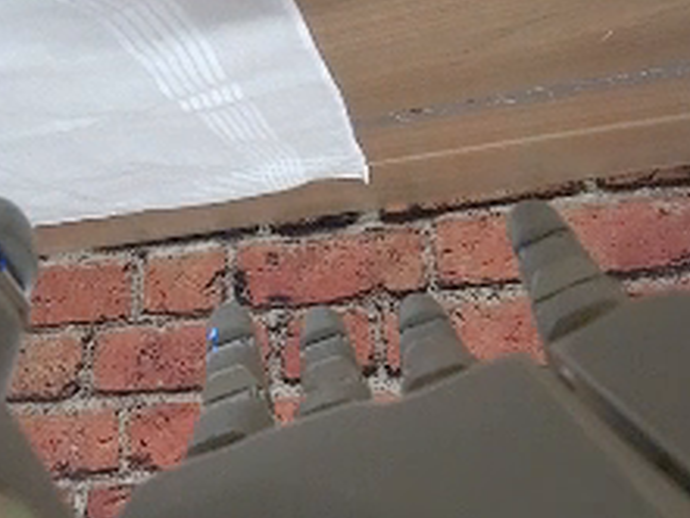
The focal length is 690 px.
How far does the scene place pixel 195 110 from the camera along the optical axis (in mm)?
337

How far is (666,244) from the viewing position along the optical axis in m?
0.668

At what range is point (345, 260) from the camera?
676 millimetres

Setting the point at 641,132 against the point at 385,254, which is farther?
the point at 385,254

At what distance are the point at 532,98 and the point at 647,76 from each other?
56mm

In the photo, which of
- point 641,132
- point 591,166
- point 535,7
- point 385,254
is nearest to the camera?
point 535,7

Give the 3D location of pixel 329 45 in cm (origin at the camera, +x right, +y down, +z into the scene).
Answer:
(-0.8, -8.3, 29.2)

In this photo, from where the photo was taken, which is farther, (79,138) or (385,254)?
(385,254)

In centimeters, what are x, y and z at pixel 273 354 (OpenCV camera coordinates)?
(-7.3, 8.4, 67.0)

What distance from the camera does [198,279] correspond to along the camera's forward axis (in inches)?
26.85

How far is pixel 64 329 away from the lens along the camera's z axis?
0.684 meters

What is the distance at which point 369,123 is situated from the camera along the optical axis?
0.403 m

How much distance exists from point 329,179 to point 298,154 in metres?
0.099

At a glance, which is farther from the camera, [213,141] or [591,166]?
[591,166]

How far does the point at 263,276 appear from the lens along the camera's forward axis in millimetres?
679

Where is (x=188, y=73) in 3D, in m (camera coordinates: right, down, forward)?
(-0.068, -0.074, 0.290)

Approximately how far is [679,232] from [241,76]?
0.494m

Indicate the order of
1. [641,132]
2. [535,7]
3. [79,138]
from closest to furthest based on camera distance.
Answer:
[535,7] < [79,138] < [641,132]

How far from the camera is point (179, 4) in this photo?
0.235m

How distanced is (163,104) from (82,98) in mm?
39

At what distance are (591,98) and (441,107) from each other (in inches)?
3.50

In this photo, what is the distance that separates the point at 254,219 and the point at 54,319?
236 millimetres

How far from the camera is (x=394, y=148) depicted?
0.465 m
